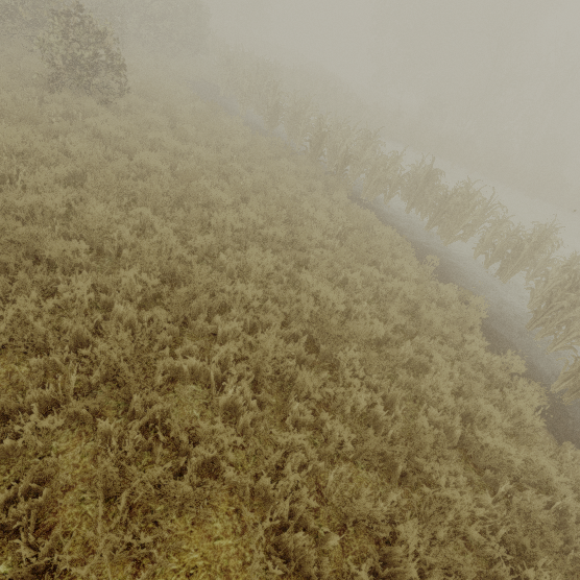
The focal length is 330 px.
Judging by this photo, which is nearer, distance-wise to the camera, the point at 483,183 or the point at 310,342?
the point at 310,342

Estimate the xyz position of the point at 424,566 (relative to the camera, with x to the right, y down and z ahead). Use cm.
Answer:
(132, 271, 335)

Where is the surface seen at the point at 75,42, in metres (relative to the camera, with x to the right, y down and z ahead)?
(-5.94, -6.88, 9.06)

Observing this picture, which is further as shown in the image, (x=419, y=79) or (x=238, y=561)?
(x=419, y=79)

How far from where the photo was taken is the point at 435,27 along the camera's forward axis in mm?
34395

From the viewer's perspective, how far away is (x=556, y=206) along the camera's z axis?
2406 centimetres

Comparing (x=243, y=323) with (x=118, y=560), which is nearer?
(x=118, y=560)

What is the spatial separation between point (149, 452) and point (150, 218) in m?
4.29

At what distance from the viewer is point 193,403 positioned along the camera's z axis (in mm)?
4057

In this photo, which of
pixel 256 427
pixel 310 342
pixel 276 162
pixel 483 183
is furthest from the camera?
pixel 483 183

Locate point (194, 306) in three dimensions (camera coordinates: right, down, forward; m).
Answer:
(-1.41, 0.24, 4.96)

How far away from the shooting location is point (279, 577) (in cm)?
316

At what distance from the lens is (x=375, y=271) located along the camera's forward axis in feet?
23.2

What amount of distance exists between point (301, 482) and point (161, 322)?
2666mm

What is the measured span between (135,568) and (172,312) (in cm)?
281

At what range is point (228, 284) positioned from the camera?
563cm

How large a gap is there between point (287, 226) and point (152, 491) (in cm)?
590

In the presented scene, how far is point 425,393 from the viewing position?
5.23 meters

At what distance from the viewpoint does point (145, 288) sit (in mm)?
4889

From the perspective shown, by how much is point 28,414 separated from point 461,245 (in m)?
12.3

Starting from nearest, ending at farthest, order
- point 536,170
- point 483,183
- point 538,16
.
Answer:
point 483,183
point 536,170
point 538,16

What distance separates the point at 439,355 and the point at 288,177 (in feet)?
20.1
